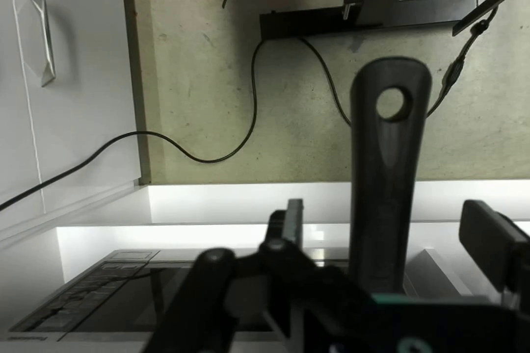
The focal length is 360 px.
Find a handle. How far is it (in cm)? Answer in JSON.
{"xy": [384, 138], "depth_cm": 13.7}
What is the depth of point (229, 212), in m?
1.128
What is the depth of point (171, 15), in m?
1.138
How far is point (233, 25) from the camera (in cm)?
113.7
